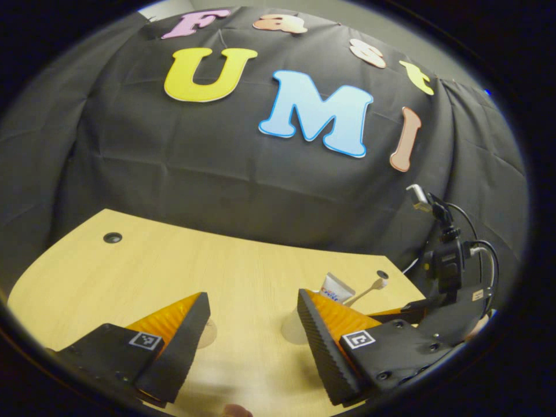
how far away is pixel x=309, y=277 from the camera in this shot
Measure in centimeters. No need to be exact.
about 51 centimeters
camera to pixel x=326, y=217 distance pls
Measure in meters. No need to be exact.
about 0.77 meters
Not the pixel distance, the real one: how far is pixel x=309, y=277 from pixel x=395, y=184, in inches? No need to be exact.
about 25 inches
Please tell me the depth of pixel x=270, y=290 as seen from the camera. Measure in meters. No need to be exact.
about 0.41 meters
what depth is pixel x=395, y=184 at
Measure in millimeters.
about 759 millimeters
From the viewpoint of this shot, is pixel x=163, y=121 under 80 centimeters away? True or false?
true
